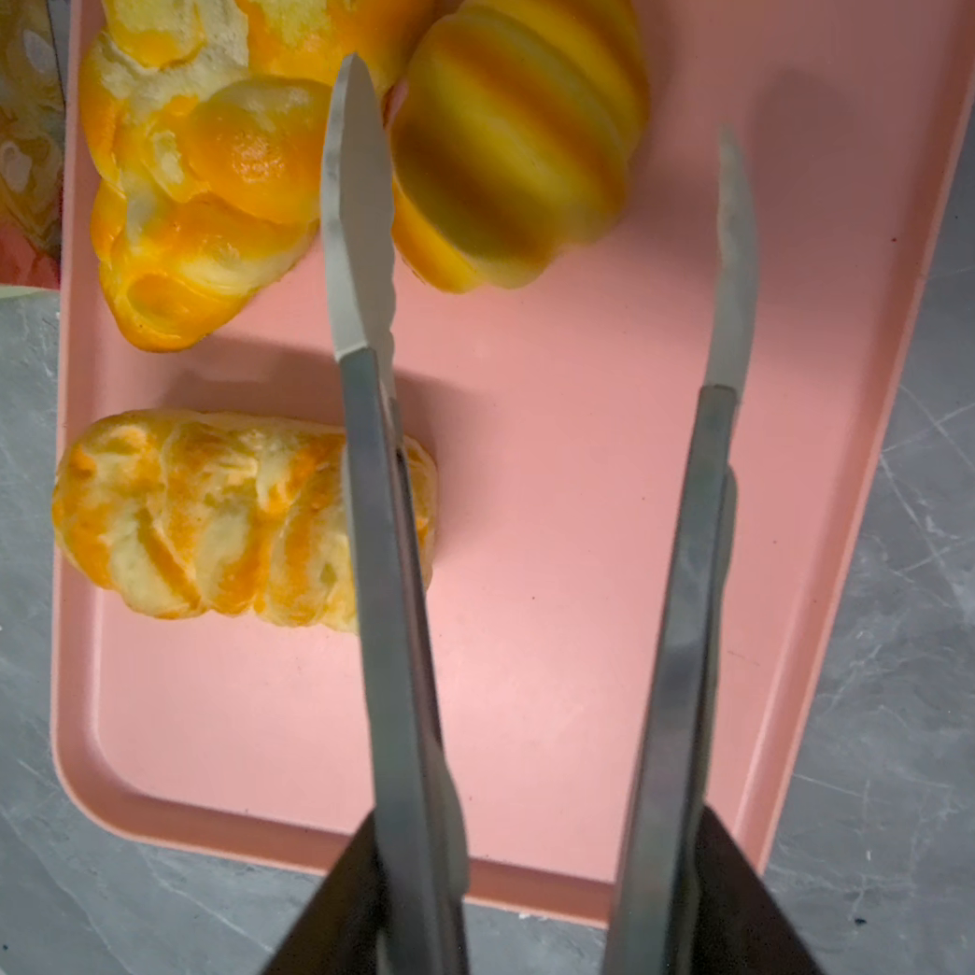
Prompt: What is the separation between the fingertips and the croissant seen at column 199, row 506?
Response: 13.4 centimetres, roughly.

Prompt: To center the gripper on the pink tray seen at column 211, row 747, go left or right?
Response: The answer is left.

Prompt: if the hand moves 4.8 centimetres straight ahead, does it still fall short of the pink tray
(yes/no)
Response: Yes.

